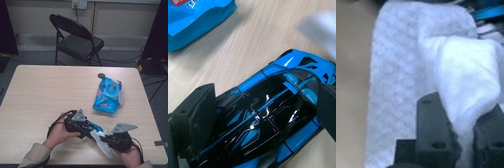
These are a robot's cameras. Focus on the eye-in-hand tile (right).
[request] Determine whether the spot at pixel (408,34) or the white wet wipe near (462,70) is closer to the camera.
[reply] white wet wipe near (462,70)
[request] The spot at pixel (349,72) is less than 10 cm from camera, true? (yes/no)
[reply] no
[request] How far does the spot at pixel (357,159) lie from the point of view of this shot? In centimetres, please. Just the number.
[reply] 15.9
